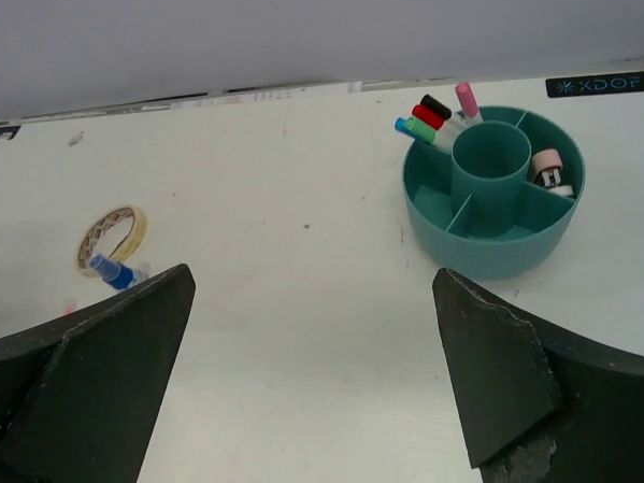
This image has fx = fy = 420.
Q: whats the distance to the small pinkish roll seen at 545,162 from the gripper fingers
Give it in centimetres. Round it.
A: 29 cm
Q: To grab the teal organiser seen at 491,226, do I steer left or right?
A: right
Q: How far to go forward till I'm level with the teal organiser seen at 491,226, in centimetres? Round it.
A: 17 cm
